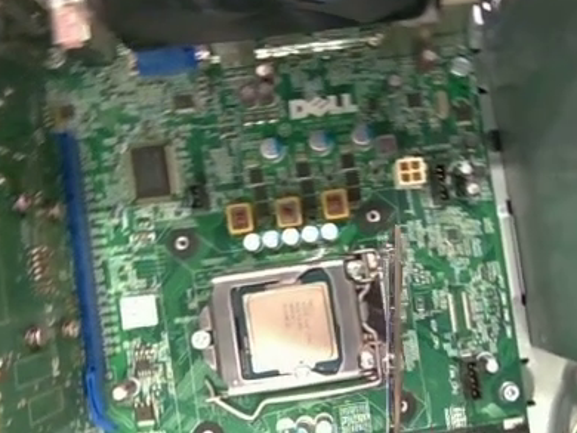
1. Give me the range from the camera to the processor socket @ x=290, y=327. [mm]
Roughly 222 mm from the viewpoint.
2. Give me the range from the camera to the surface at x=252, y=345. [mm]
Roughly 223 mm from the viewpoint.
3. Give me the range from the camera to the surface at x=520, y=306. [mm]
Roughly 233 mm from the viewpoint.
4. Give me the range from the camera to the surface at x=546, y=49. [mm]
Roughly 185 mm from the viewpoint.
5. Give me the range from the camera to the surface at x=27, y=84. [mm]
Roughly 209 mm from the viewpoint.
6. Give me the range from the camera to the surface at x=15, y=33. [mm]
Roughly 206 mm from the viewpoint.
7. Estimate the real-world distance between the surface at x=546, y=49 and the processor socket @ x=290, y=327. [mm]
Best guess: 133 mm.
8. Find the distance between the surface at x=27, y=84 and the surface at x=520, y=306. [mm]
They're about 201 mm apart.
